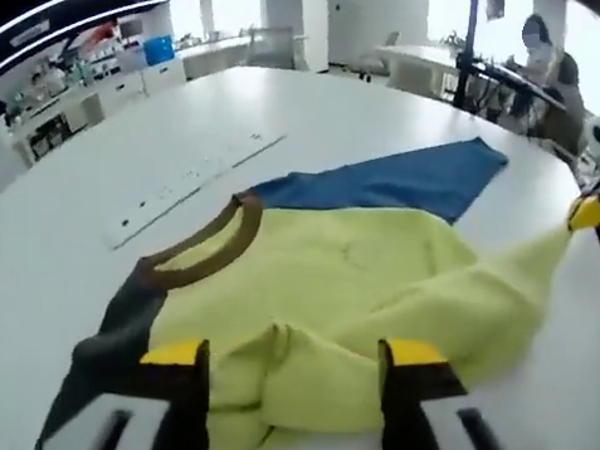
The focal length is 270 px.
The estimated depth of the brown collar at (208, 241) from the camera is 23.3cm.
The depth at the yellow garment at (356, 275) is 20.7cm.
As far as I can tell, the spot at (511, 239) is 23.6cm from the camera.
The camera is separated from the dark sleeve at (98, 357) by 14.0cm.
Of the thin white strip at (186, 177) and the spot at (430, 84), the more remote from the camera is the spot at (430, 84).
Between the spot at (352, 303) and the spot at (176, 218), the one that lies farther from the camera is the spot at (176, 218).
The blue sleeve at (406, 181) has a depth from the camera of 30.1cm.
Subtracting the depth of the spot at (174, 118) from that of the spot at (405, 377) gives -42.5cm.
